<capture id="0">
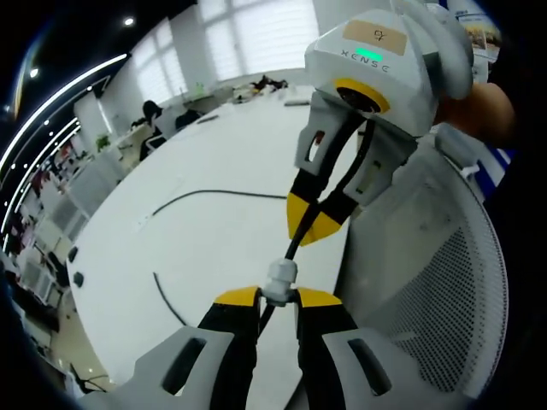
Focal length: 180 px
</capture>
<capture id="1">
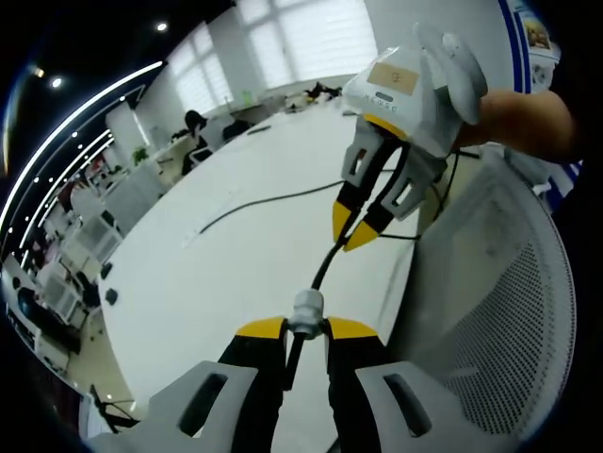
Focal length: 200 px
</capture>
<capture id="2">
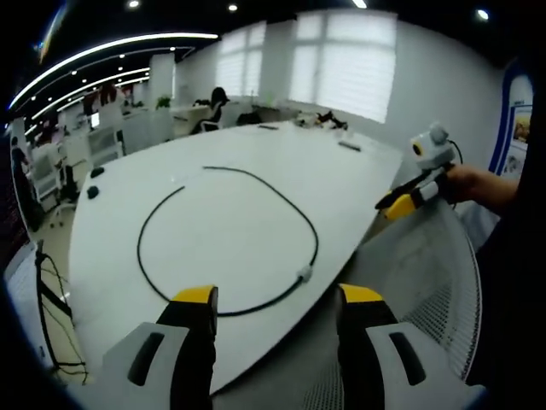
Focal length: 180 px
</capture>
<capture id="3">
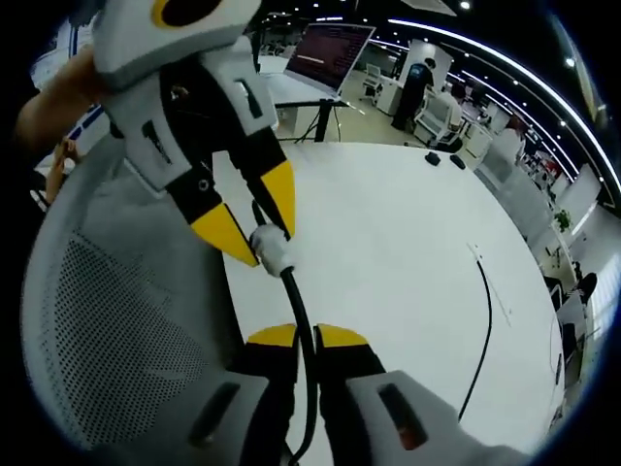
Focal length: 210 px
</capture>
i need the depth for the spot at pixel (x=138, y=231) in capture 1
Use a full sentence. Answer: The spot at pixel (x=138, y=231) in capture 1 has a depth from the camera of 72.4 centimetres.
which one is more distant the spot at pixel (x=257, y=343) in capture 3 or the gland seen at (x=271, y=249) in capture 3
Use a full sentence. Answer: Given the spot at pixel (x=257, y=343) in capture 3 and the gland seen at (x=271, y=249) in capture 3, the farther one from the lens is the gland seen at (x=271, y=249) in capture 3.
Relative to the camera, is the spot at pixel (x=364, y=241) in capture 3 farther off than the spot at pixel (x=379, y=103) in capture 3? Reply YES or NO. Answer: NO
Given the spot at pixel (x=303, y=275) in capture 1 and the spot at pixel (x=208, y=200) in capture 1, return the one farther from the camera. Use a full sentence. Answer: Looking at the spot at pixel (x=303, y=275) in capture 1 and the spot at pixel (x=208, y=200) in capture 1, the one further back is the spot at pixel (x=208, y=200) in capture 1.
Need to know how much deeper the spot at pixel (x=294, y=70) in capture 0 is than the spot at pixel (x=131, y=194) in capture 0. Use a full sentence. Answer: The difference in camera distance, the spot at pixel (x=294, y=70) in capture 0 minus the spot at pixel (x=131, y=194) in capture 0, is 110.4 centimetres.
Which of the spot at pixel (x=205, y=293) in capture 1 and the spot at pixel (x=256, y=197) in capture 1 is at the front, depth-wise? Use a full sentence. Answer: Out of the spot at pixel (x=205, y=293) in capture 1 and the spot at pixel (x=256, y=197) in capture 1, closest to the camera is the spot at pixel (x=205, y=293) in capture 1.
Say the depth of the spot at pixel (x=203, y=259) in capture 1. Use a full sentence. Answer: The distance from the camera to the spot at pixel (x=203, y=259) in capture 1 is 47.3 centimetres.
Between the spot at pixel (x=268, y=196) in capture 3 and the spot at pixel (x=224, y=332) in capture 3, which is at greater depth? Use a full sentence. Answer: For the spot at pixel (x=268, y=196) in capture 3 versus the spot at pixel (x=224, y=332) in capture 3, the deeper object is the spot at pixel (x=224, y=332) in capture 3.
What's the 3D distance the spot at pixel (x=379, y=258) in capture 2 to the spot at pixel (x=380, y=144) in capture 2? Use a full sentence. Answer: The real-world distance between the spot at pixel (x=379, y=258) in capture 2 and the spot at pixel (x=380, y=144) in capture 2 is approximately 158.4 centimetres.
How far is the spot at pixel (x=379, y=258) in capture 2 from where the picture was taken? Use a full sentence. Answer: The spot at pixel (x=379, y=258) in capture 2 appears at a camera distance of 29.0 centimetres.
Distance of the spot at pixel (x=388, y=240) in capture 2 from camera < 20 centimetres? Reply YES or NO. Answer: NO
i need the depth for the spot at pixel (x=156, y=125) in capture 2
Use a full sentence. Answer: The distance between the lens and the spot at pixel (x=156, y=125) in capture 2 is 106.5 centimetres.
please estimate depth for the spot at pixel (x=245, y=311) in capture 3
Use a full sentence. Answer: The spot at pixel (x=245, y=311) in capture 3 sits 25.9 centimetres from the camera.
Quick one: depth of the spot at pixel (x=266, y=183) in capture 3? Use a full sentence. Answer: The depth of the spot at pixel (x=266, y=183) in capture 3 is 10.5 centimetres.
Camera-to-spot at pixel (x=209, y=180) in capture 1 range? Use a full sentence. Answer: The camera sees the spot at pixel (x=209, y=180) in capture 1 at a depth of 83.1 centimetres.
